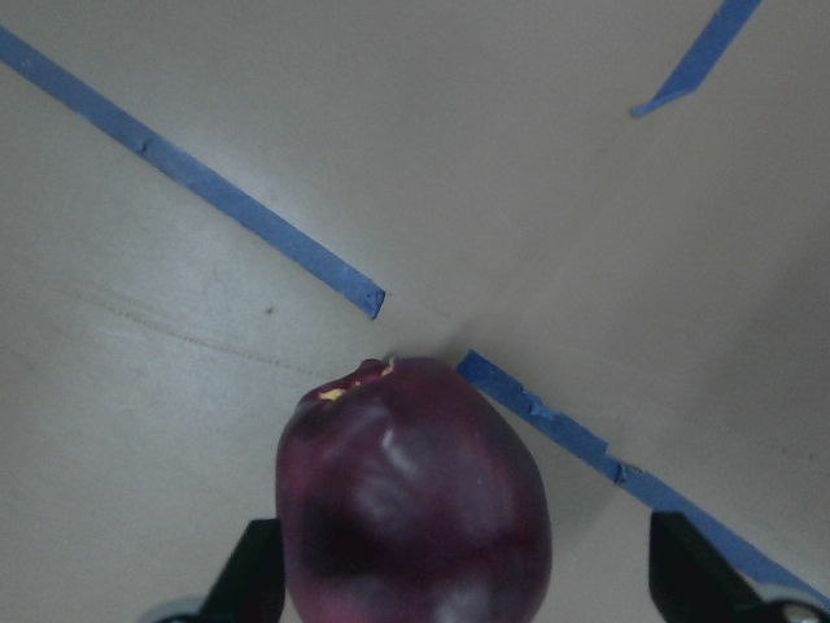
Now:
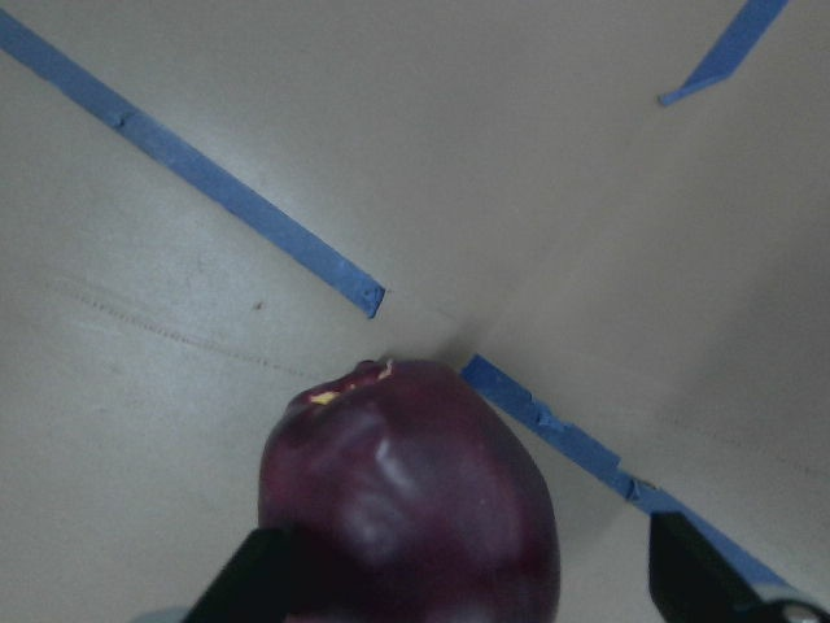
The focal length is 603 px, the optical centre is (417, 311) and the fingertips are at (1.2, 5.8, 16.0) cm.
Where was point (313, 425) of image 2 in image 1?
[323, 419]
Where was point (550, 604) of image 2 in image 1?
[543, 570]
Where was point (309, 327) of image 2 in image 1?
[316, 329]
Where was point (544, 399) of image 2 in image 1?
[534, 390]
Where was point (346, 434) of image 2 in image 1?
[354, 426]
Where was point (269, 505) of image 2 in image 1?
[285, 493]
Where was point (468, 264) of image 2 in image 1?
[461, 267]
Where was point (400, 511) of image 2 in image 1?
[405, 492]
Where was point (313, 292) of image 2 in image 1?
[319, 296]
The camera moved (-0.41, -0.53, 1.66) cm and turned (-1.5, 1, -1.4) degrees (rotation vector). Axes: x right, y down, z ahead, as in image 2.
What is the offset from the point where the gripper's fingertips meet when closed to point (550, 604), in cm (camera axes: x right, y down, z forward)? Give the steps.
Match in image 1: (543, 570)
Lens distortion: small
Without the rotation = (543, 570) rotated by (1.5, -1, 1.4) degrees = (525, 553)
Disparity in y = 553 - 604 = -51 px
Pixels from centre = 553 - 311 = 242 px
Depth = (focal length * move down - pixels from centre * move ahead) / disparity = (603 * (-0.53) - 242 * 1.66) / (-51) = (-319.59 - 401.72) / (-51) = -721.31 / (-51) = 14.1 cm
Right of the camera = (x - centre x) * depth / focal length = (550 - 417) * 14.1 / 603 = 3.1 cm
Down from the camera = (y - centre y) * depth / focal length = (604 - 311) * 14.1 / 603 = 6.9 cm
Offset = (right, down, depth) - fingertips = (3.1, 6.9, 14.1) - (1.2, 5.8, 16.0) = (1.9, 1.1, -1.9) cm
Between the fingers? yes
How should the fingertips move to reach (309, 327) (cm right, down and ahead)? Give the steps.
Match in image 1: (316, 329)
Lens distortion: small
Without the rotation = (316, 329) rotated by (1.5, -1, 1.4) degrees = (305, 311)
Disparity in y = 311 - 327 = -16 px
Pixels from centre = 311 - 311 = 0 px
Depth = (focal length * move down - pixels from centre * move ahead) / disparity = (603 * (-0.53) - 0 * 1.66) / (-16) = (-319.59 - 0) / (-16) = -319.59 / (-16) = 20.0 cm
Right of the camera = (x - centre x) * depth / focal length = (309 - 417) * 20.0 / 603 = -3.6 cm
Down from the camera = (y - centre y) * depth / focal length = (327 - 311) * 20.0 / 603 = 0.5 cm
Offset = (right, down, depth) - fingertips = (-3.6, 0.5, 20.0) - (1.2, 5.8, 16.0) = (-4.8, -5.3, 4.0) cm
Between the fingers? no
